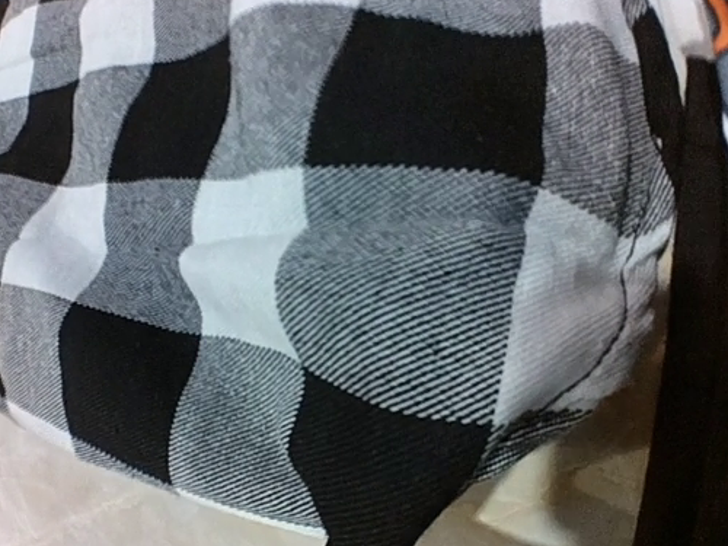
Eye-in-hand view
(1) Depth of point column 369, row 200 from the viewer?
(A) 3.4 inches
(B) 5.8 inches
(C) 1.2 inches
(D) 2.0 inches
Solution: A
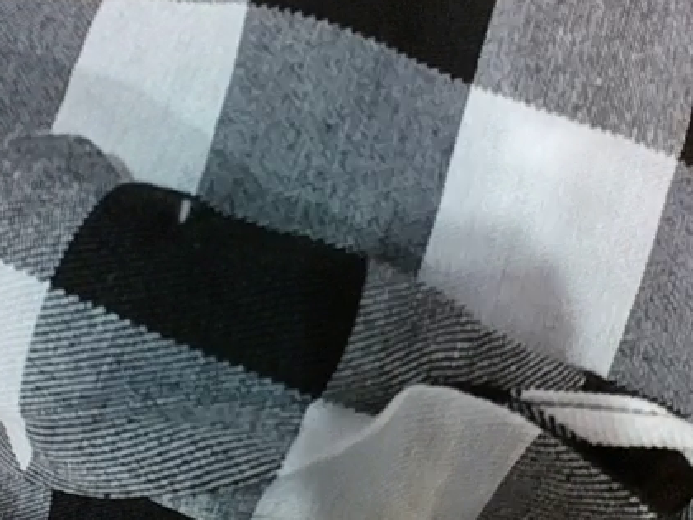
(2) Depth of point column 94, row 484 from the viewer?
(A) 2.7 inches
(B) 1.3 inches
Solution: A
